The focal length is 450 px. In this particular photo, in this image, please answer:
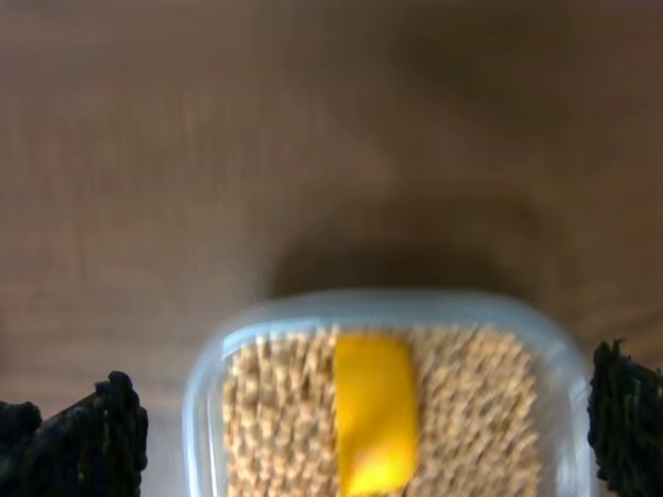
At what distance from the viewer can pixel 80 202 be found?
0.253 meters

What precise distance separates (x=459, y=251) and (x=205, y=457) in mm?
155

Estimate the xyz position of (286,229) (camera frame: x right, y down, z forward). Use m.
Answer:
(-0.024, -0.010, 0.244)

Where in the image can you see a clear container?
(370, 303)

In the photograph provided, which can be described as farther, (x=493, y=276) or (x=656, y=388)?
(x=493, y=276)

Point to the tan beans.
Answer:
[275,416]

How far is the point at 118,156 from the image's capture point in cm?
25.0

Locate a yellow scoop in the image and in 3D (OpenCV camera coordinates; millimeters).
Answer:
(373, 406), at (16, 58, 165)

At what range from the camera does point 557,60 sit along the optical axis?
227 mm

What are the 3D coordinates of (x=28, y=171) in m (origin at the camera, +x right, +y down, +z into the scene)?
(-0.168, -0.043, 0.255)

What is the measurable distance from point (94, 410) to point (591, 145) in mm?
245

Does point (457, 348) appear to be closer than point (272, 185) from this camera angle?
Yes

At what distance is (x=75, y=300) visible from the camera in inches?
10.11

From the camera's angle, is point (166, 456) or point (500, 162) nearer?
point (500, 162)

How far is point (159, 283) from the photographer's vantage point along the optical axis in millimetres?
252

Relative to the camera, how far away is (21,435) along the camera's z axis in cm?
7.4

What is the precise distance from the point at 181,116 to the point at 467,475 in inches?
8.97

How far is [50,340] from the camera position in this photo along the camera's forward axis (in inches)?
10.21

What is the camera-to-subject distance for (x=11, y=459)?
68 mm

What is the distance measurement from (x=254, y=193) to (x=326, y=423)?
123 millimetres
